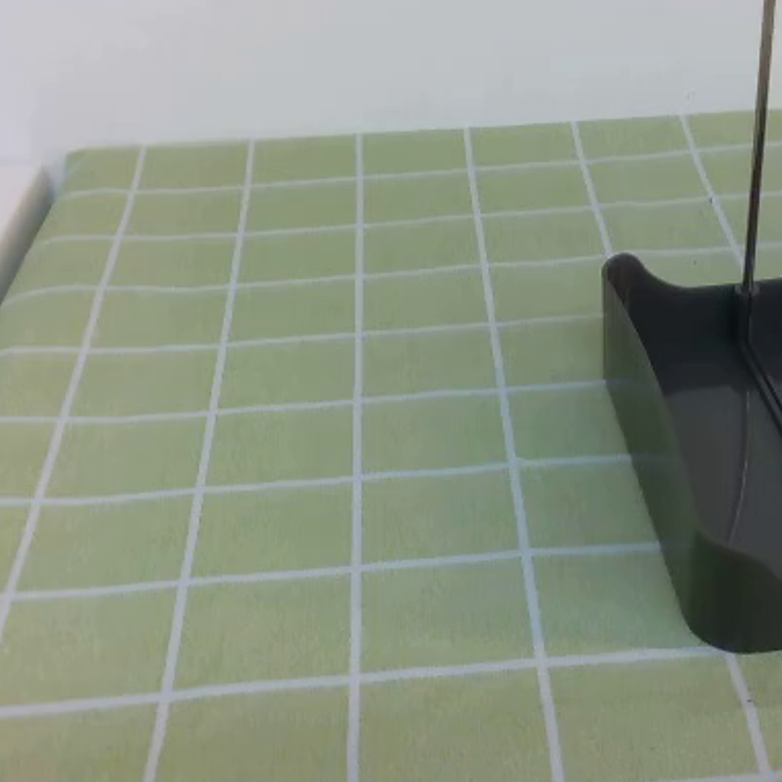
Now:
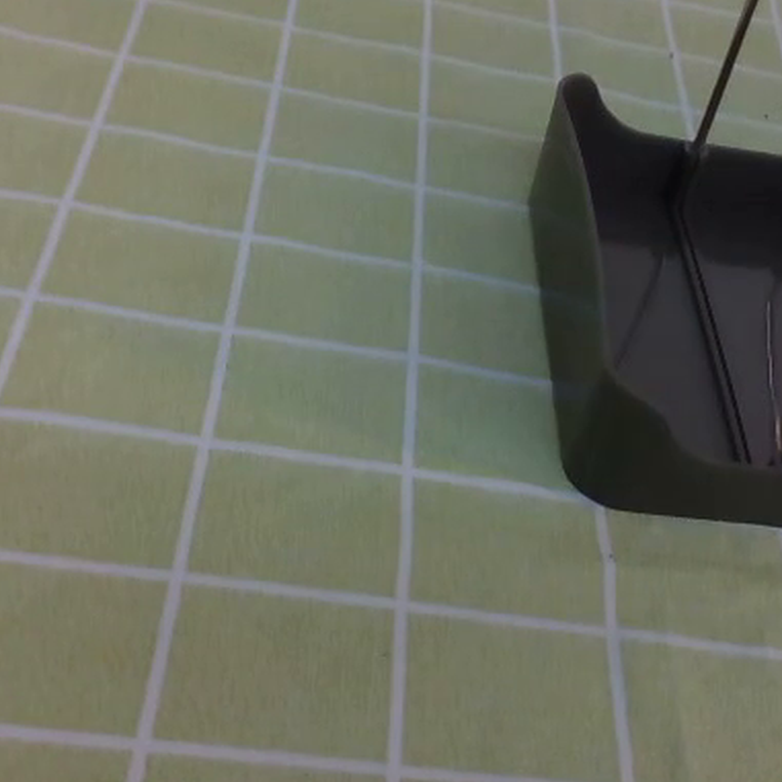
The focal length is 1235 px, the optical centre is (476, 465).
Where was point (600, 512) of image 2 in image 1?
[731, 659]
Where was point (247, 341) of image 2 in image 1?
[374, 575]
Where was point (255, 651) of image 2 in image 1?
out of view
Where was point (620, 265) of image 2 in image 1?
[702, 413]
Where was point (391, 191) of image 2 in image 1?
[476, 401]
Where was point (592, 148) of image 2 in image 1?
[644, 319]
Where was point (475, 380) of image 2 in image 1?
[586, 559]
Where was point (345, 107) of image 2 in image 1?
[422, 335]
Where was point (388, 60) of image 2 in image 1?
[452, 280]
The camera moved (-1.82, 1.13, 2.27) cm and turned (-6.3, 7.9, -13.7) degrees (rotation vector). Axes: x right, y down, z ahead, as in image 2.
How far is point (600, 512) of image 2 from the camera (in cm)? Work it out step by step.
Match in image 1: (731, 659)
Lens distortion: small
Corrected for the turn = (731, 659) rotated by (6.3, -7.9, 13.7) degrees = (521, 554)
Shift in x = 521 - 600 = -79 px
Pixels from centre = 521 - 476 = 45 px
Depth = (focal length × move right - pixels from centre × move ahead) / shift = (1235 × (-1.82) - 45 × 2.27) / (-79) = (-2247.7 - 102.15) / (-79) = -2349.85 / (-79) = 29.7 cm
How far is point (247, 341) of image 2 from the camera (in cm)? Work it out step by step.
Match in image 1: (374, 575)
Lens distortion: small
Corrected for the turn = (374, 575) rotated by (6.3, -7.9, 13.7) degrees = (194, 393)
Shift in x = 194 - 247 = -53 px
Pixels from centre = 194 - 476 = -282 px
Depth = (focal length × move right - pixels from centre × move ahead) / shift = (1235 × (-1.82) - (-282) × 2.27) / (-53) = (-2247.7 - (-640.14)) / (-53) = -1607.56 / (-53) = 30.3 cm
